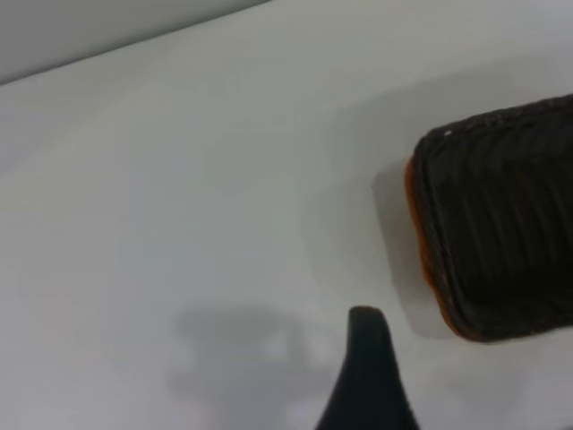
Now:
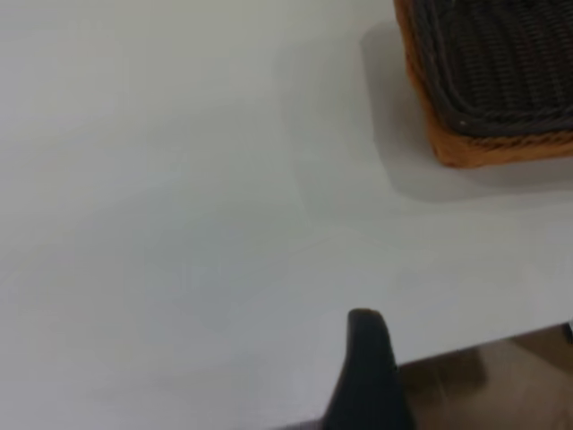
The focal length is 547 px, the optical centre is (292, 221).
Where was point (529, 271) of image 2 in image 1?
[531, 395]
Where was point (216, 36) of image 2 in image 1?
[243, 197]
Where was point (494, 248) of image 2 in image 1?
[501, 377]
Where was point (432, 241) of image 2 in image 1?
[450, 377]
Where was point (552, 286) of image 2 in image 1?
[550, 405]
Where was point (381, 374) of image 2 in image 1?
on the gripper
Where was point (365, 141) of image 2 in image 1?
[385, 287]
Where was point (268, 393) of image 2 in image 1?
out of view
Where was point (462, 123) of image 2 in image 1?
[473, 335]
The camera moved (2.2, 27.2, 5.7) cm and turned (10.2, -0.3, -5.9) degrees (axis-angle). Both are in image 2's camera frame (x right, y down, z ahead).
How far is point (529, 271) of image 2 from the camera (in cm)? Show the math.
In image 1: (531, 395)
Lens distortion: small
Without the rotation = (531, 395) rotated by (-10.2, 0.3, 5.9) degrees = (528, 537)
Disparity in y = 537 − 271 = 266 px
Pixels from centre = 537 − 221 = 316 px
Depth = (focal length × move down − pixels from centre × move ahead) ÷ disparity = (547 × 27.2 − 316 × 5.7) ÷ 266 = (14878.4 − 1801.2) ÷ 266 = 13077.2 ÷ 266 = 49.2 cm
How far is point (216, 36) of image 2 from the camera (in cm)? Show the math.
In image 1: (243, 197)
Lens distortion: small
Without the rotation = (243, 197) rotated by (-10.2, 0.3, 5.9) degrees = (243, 290)
Disparity in y = 290 − 36 = 254 px
Pixels from centre = 290 − 221 = 69 px
Depth = (focal length × move down − pixels from centre × move ahead) ÷ disparity = (547 × 27.2 − 69 × 5.7) ÷ 254 = (14878.4 − 393.3) ÷ 254 = 14485.1 ÷ 254 = 57.0 cm
